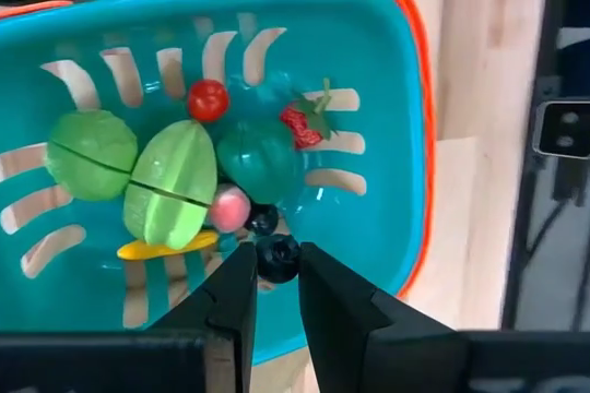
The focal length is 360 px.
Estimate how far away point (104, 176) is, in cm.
19.1
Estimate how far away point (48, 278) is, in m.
0.20
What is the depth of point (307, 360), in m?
0.30
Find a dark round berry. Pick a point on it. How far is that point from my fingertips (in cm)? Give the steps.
Where the fingertips would meet: at (283, 261), depth: about 11.0 cm
Dark round berry: at (278, 246), depth: about 10.6 cm
Ahead = object depth - fingertip depth = 10.6 - 11.0 = -0.4 cm
Right of the fingertips: about -0.2 cm
Down from the fingertips: about -0.5 cm
Straight-line distance = sqrt(ahead^2 + right^2 + down^2) = sqrt((-0.4)^2 + (-0.2)^2 + (-0.5)^2) = 0.7 cm
